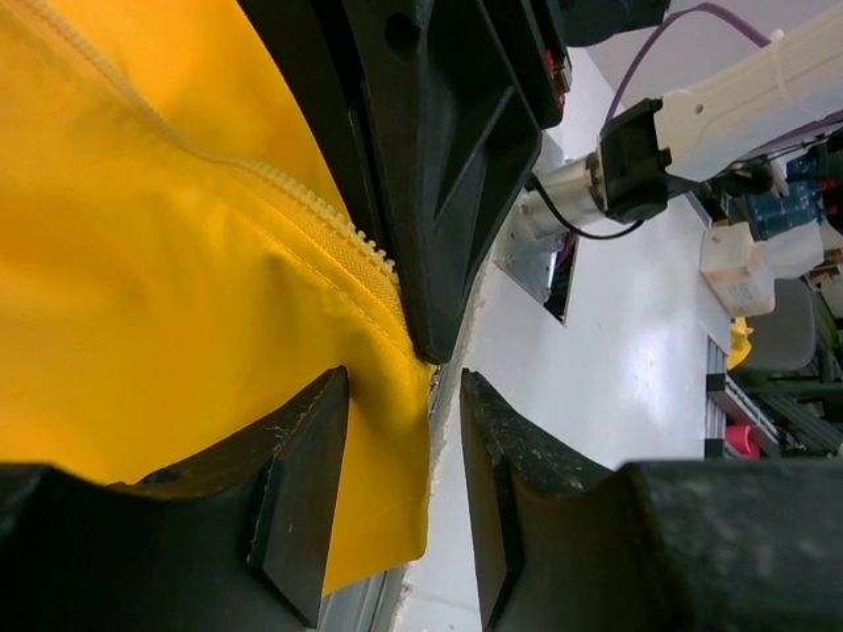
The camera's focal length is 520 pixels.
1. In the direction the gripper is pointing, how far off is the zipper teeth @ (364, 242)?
0.017 m.
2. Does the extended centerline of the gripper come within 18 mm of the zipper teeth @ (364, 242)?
No.
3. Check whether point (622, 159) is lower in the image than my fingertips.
No.
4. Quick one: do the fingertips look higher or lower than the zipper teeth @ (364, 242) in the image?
Lower.
